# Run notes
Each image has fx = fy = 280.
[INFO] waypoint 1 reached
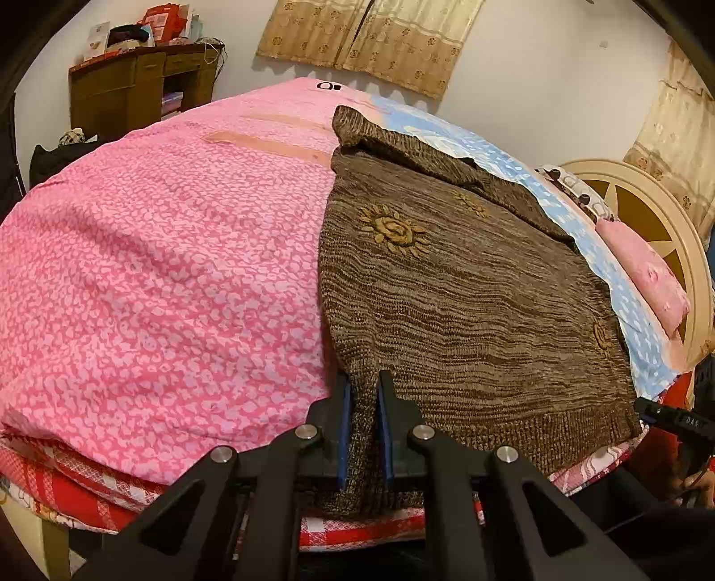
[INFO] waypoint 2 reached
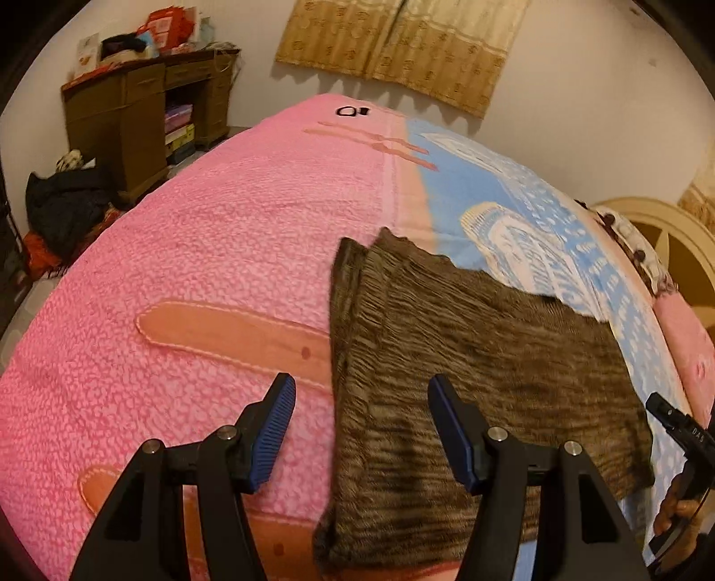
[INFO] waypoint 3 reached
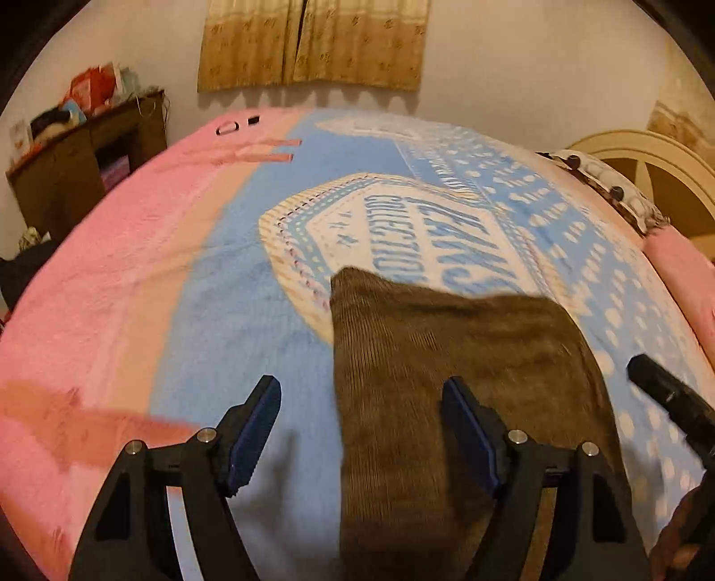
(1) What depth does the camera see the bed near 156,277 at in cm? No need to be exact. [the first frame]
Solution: 11 centimetres
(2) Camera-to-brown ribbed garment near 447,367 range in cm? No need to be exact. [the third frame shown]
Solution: 15 centimetres
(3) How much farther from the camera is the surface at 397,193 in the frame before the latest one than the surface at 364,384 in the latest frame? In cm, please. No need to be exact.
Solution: 23 centimetres
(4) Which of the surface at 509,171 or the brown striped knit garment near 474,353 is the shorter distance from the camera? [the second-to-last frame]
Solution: the brown striped knit garment near 474,353
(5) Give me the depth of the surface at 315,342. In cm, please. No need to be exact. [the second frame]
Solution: 18 centimetres
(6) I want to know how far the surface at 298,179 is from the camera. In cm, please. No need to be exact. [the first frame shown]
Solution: 20 centimetres
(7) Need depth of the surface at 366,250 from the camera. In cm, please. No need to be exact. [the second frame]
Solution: 24 centimetres
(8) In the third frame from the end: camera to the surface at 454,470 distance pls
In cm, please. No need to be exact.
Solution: 6 centimetres
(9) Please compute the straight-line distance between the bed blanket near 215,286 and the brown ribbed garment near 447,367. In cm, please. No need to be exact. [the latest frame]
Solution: 19 centimetres
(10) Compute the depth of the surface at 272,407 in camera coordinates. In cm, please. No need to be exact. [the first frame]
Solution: 10 centimetres
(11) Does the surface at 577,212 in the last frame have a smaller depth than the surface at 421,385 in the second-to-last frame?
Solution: nope
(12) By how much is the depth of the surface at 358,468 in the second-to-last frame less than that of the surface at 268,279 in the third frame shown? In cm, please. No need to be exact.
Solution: 10 centimetres
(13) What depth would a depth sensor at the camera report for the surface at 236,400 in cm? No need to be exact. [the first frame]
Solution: 10 centimetres
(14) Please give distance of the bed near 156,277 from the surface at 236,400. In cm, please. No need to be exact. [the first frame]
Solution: 7 centimetres
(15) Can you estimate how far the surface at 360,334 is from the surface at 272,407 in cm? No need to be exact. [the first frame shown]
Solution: 5 centimetres
